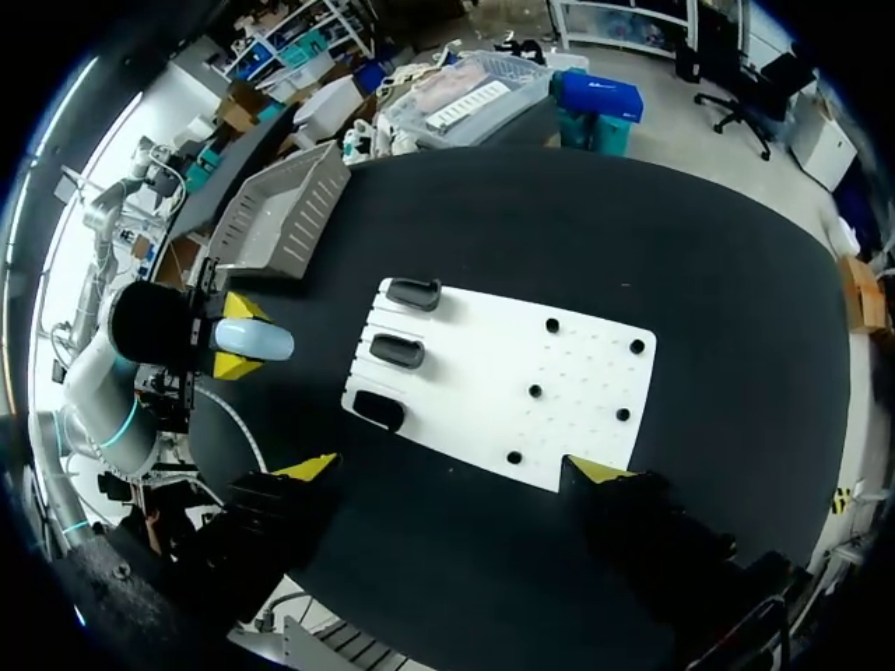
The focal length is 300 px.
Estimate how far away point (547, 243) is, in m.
0.29
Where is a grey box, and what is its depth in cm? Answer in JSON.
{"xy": [281, 210], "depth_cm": 49.9}
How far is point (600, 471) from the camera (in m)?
0.09
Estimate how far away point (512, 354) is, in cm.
26.5
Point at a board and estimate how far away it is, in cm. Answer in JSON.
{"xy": [588, 399], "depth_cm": 23.3}
